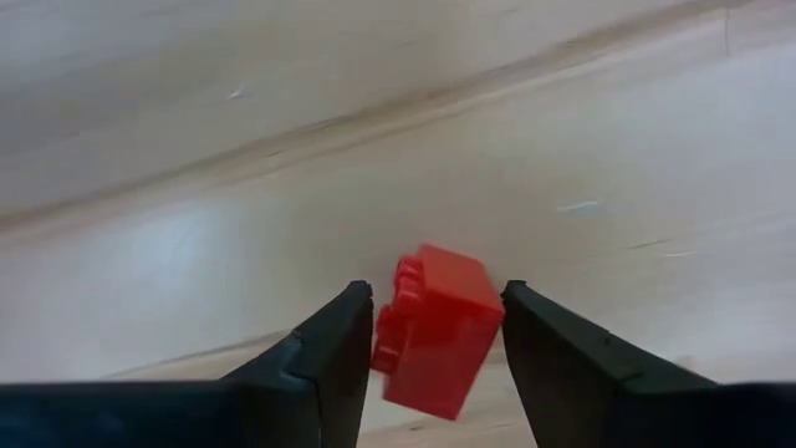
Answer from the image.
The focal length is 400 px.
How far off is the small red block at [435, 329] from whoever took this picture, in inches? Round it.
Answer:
4
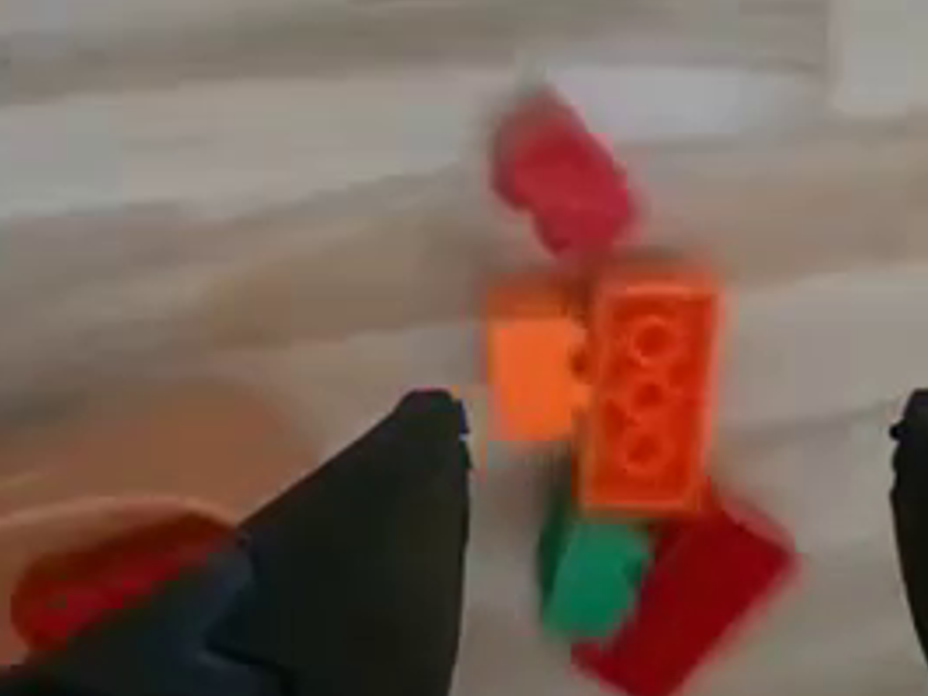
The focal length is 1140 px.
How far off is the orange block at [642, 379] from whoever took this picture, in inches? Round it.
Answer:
11
